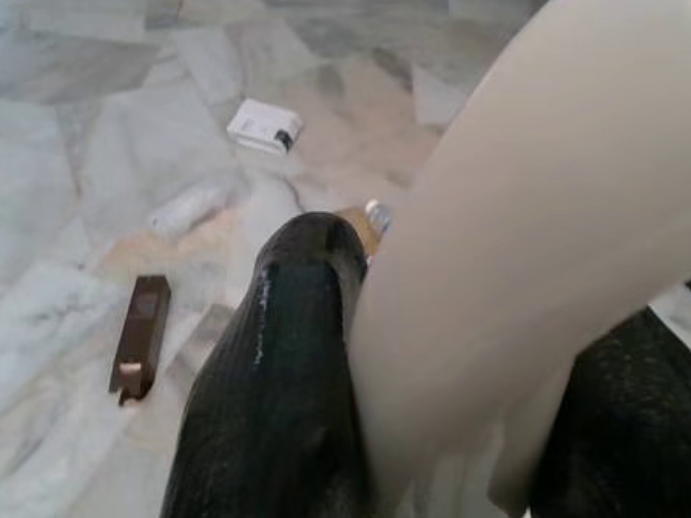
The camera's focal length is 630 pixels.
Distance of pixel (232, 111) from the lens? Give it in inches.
53.7

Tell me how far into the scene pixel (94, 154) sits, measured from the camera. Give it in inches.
48.8

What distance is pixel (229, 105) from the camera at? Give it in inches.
54.4

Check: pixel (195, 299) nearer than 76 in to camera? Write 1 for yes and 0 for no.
1

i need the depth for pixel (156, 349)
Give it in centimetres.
91.4

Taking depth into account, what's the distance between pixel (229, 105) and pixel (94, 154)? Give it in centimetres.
30.9

